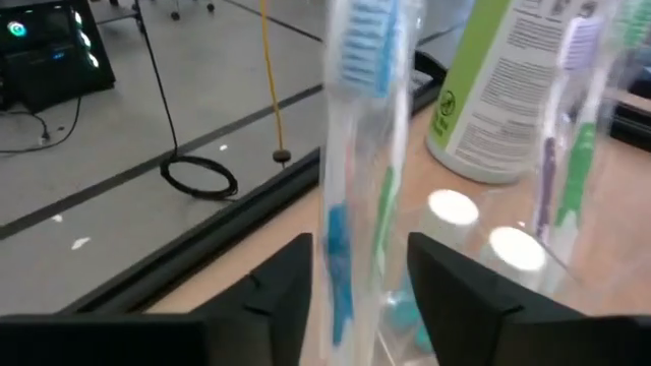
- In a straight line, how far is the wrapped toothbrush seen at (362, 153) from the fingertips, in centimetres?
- 3.4 cm.
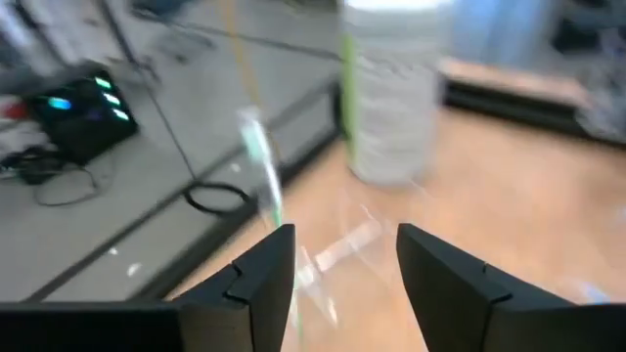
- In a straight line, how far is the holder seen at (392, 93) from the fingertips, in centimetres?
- 24.0 cm.
